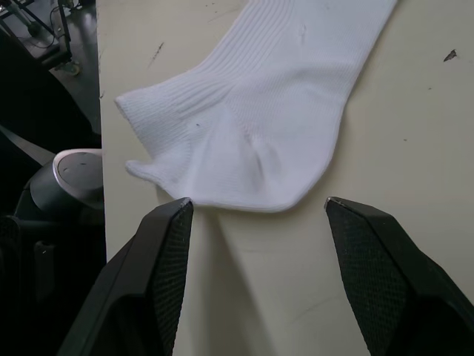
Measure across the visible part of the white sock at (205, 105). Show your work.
Real span: about 10.6 cm
Opposite edges: (118, 105), (344, 105)
Span in the image = 344 - 118 = 226 px
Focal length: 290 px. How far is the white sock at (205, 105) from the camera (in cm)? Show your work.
Depth = focal length * real span / span in the image = 290 * 10.6 / 226 = 13.6 cm
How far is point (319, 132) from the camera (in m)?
0.12
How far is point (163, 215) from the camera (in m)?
0.08
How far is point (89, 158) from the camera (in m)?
0.32
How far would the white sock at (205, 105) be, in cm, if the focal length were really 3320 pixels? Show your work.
Depth = focal length * real span / span in the image = 3320 * 10.6 / 226 = 155.7 cm
